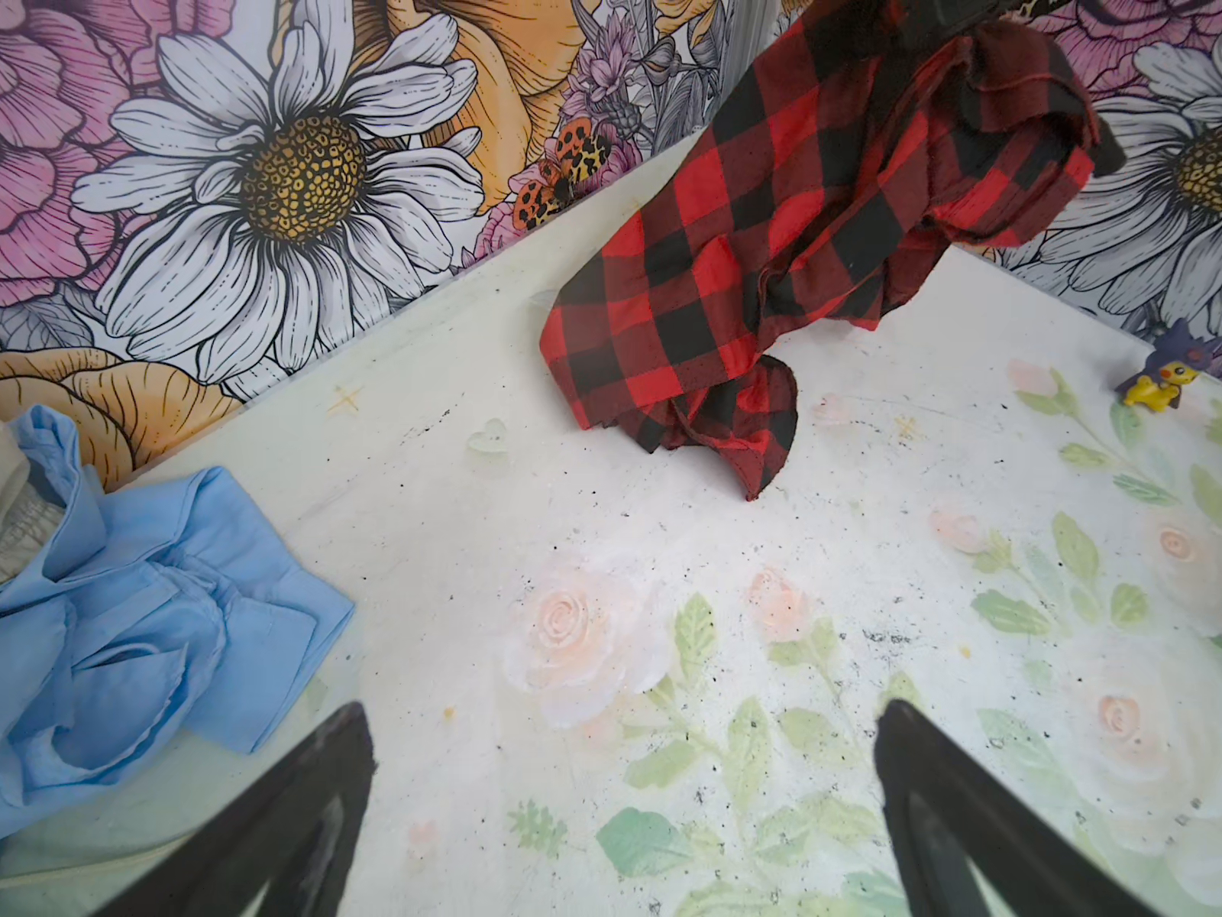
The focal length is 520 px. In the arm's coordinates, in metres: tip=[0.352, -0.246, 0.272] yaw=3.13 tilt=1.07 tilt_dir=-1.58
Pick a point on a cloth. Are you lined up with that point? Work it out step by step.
Cloth: pixel (861, 160)
Going straight down, the gripper lands at: (626, 799)
Error right in the image: about 0.157 m
Error up in the image: about 0.321 m
Image right, in the arm's axes = (cos(yaw), sin(yaw)) = (cos(3.13), sin(3.13)) = (-1.000, 0.012)
Image up, in the arm's axes = (-sin(yaw), cos(yaw)) = (-0.012, -1.000)
Move = error right * image right + error up * image up = 0.157 * (-1.000, 0.012) + 0.321 * (-0.012, -1.000) = (-0.161, -0.319) m
Target = tip + move = (0.352, -0.246) + (-0.161, -0.319) = (0.191, -0.565) m
Length of the move = sqrt((-0.161)^2 + (-0.319)^2) = 0.357 m
Lined up (within 0.02 m)? 0.357 >= 0.02, so no
